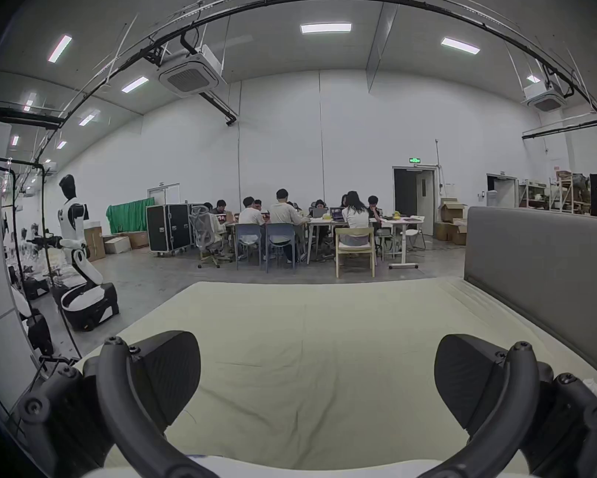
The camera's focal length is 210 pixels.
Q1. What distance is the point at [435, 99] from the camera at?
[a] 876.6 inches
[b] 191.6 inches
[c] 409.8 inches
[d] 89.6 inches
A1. b

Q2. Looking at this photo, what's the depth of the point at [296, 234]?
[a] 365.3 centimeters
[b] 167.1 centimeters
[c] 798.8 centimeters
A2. a

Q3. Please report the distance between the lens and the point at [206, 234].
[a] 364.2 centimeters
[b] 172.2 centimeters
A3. a

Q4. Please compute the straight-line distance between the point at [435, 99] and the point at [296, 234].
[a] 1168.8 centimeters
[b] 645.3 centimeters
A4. b

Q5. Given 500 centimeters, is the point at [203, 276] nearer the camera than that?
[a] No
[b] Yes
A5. b

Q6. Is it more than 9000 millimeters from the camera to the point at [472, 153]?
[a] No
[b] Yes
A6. a

